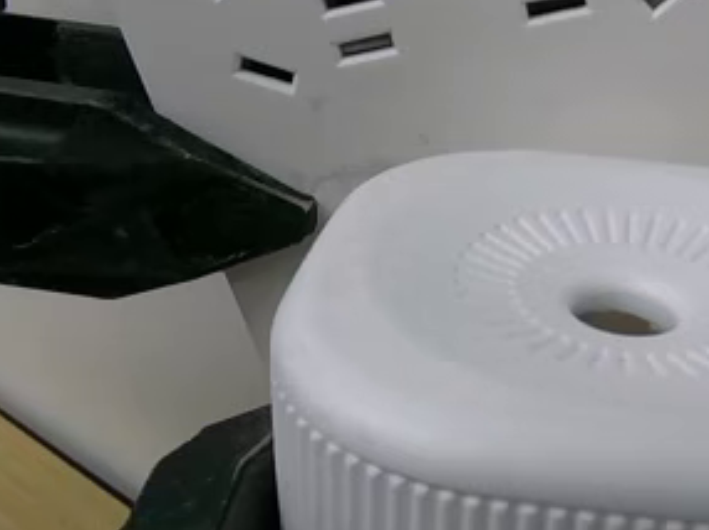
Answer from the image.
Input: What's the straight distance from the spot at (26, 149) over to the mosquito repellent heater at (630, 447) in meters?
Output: 0.092
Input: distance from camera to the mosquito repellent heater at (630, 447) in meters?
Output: 0.060
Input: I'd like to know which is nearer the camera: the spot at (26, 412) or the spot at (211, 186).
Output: spot at (211, 186)
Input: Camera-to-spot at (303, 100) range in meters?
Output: 0.125
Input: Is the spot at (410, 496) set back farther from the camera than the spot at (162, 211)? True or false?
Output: False.
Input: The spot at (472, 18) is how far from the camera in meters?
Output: 0.116
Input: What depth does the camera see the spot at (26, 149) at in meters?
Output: 0.127
